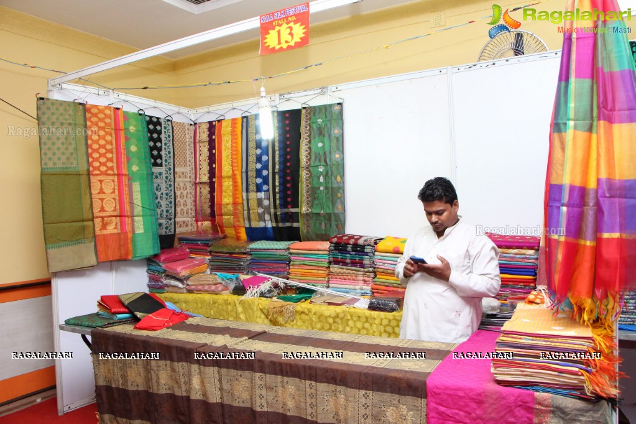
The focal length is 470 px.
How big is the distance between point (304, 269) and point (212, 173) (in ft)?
4.63

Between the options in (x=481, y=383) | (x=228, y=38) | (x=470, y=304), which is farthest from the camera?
(x=228, y=38)

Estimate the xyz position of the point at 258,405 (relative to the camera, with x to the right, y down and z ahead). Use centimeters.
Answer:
(-26, 85, 207)

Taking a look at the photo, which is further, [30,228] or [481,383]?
[30,228]

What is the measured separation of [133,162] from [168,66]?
214 cm

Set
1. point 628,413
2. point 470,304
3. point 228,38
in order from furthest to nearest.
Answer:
point 228,38 → point 628,413 → point 470,304

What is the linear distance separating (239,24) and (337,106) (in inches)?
47.0

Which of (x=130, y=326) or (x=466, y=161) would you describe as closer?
(x=130, y=326)

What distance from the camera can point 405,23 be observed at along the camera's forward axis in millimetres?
4254

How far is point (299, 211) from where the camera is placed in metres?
4.00

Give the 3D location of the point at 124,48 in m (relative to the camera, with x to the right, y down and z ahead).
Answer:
(-2.12, -1.78, 5.11)

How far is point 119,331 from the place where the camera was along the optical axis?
2.67 meters

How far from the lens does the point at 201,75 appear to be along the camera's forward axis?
5.57 meters

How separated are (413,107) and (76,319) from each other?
9.04 ft

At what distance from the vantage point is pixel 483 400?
156 cm

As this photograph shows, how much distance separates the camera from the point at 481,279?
2.25 metres

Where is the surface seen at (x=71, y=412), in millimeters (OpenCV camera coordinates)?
(-1953, 1586, 3703)

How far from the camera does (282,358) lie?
6.68 feet

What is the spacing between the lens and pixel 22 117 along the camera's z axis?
13.5 feet

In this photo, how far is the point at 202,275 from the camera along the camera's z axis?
4.05 metres

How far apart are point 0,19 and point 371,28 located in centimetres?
326

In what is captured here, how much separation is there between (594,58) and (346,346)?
151 cm

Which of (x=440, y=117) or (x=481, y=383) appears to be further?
(x=440, y=117)
